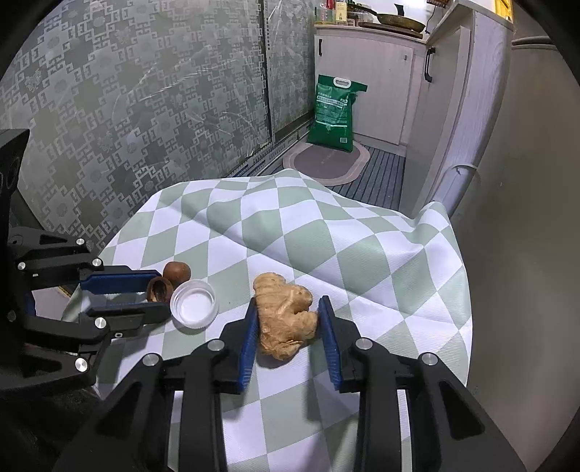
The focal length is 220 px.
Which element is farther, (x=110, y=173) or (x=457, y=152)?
(x=110, y=173)

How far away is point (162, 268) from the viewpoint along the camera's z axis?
0.469 feet

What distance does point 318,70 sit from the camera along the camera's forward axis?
96.5 cm

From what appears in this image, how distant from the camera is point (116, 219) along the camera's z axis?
1.401 feet

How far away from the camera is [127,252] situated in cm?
14.9

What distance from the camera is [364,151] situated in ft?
3.782

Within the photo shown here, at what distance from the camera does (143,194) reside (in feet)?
1.579

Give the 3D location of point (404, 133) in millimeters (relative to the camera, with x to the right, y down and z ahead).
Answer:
(656, -630, 1027)

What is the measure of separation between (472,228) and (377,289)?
0.868 ft

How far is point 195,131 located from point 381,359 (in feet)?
2.283

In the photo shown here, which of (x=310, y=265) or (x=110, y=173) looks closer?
(x=310, y=265)

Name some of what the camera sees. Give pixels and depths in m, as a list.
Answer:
- shell [158, 289]: 0.129 m
- green sack [335, 113]: 1.035 m
- oval mat [328, 163]: 1.056 m

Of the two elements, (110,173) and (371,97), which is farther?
(371,97)

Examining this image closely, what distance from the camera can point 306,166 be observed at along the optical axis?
3.406 feet

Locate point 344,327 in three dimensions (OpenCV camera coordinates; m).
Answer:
(0.025, 0.037, 0.092)

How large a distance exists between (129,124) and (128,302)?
0.470 meters

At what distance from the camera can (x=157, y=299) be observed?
0.127 metres

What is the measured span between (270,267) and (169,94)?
570 mm
